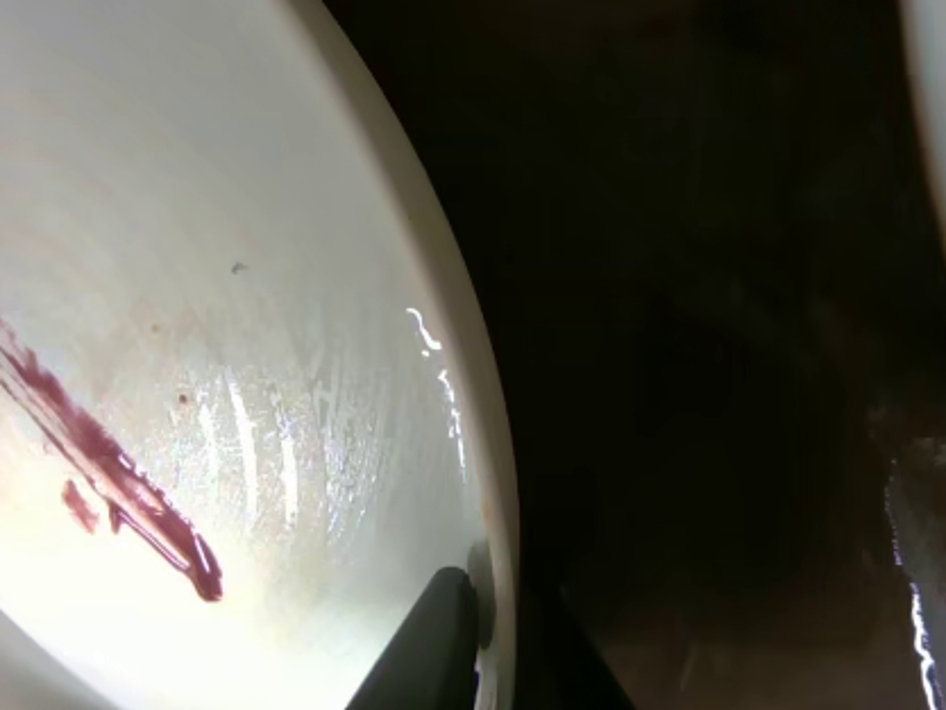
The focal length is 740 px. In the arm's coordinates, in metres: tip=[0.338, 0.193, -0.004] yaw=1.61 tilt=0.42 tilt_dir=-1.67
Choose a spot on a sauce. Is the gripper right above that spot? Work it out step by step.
Sauce: pixel (60, 420)
Going straight down, the gripper lands at: (490, 605)
Gap right in the image: about -0.087 m
Gap up in the image: about 0.005 m
Image right, in the arm's axes = (cos(yaw), sin(yaw)) = (cos(1.61), sin(1.61)) = (-0.039, 0.999)
Image up, in the arm's axes = (-sin(yaw), cos(yaw)) = (-0.999, -0.039)
Move = gap right * image right + gap up * image up = -0.087 * (-0.039, 0.999) + 0.005 * (-0.999, -0.039) = (-0.002, -0.087) m
Target = tip + move = (0.338, 0.193) + (-0.002, -0.087) = (0.336, 0.106) m
Length of the move = sqrt((-0.002)^2 + (-0.087)^2) = 0.087 m
Lined up (within 0.02 m)? 0.087 >= 0.02, so no
